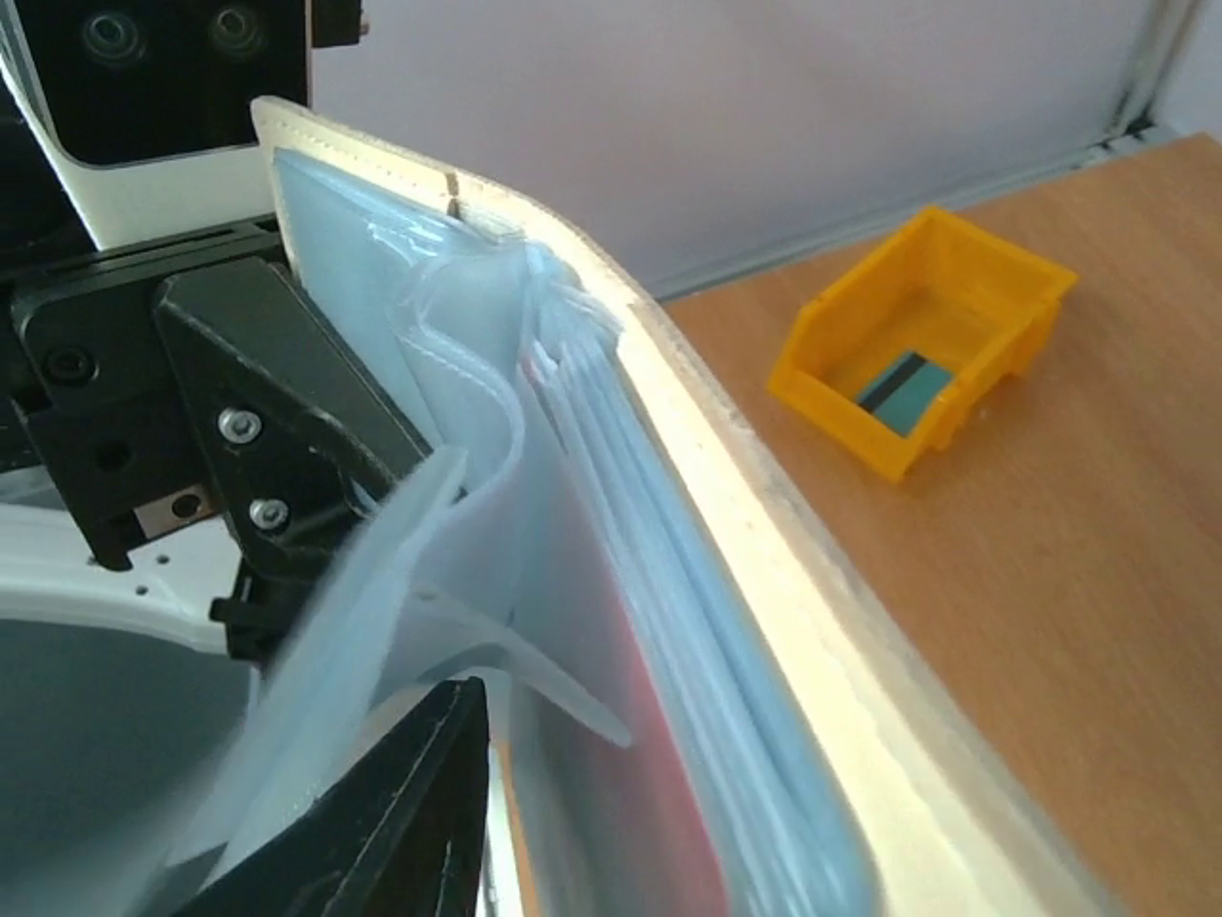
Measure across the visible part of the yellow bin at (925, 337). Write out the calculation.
True size ≈ 18.6 cm
Edges: (822, 430), (1009, 242)
Size in the image = √((1009 − 822)² + (430 − 242)²) = 265 px
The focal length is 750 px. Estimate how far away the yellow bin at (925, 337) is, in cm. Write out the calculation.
Distance from the camera = focal length × true size / size in the image = 750 × 18.6 / 265 = 52.6 cm
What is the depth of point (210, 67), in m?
0.120
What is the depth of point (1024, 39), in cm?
61.0
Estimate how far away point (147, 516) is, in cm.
15.6
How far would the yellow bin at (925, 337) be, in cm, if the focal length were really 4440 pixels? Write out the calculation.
Distance from the camera = focal length × true size / size in the image = 4440 × 18.6 / 265 = 311.6 cm
